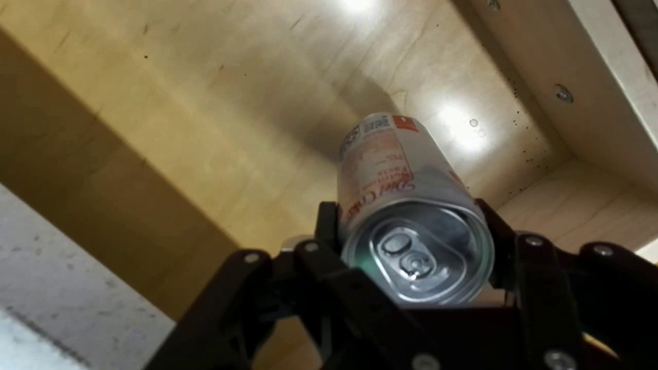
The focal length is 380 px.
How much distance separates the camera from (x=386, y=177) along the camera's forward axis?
0.15m

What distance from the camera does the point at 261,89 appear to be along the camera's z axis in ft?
0.79

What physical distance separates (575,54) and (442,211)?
0.337 ft

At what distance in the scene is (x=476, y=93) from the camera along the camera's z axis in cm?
23.6

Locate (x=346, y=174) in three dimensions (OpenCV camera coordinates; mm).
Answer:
(7, -5, 171)

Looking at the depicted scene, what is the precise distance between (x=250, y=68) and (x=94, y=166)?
0.13 metres

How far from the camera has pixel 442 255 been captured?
13.9cm

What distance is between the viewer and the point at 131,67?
0.774ft

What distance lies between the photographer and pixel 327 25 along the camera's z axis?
22.6 cm

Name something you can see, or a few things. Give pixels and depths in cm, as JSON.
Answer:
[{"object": "can", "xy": [378, 159], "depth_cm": 16.1}]

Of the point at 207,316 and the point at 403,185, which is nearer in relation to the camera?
the point at 207,316

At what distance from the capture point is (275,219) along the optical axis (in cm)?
27.1

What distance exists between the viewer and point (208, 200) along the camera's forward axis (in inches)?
10.45

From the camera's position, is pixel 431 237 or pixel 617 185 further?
pixel 617 185

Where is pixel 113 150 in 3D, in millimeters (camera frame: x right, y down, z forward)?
(-146, -23, 253)

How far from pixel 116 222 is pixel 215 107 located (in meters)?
0.11

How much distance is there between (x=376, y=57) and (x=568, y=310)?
0.597 feet

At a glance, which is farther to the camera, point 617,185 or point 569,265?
point 617,185
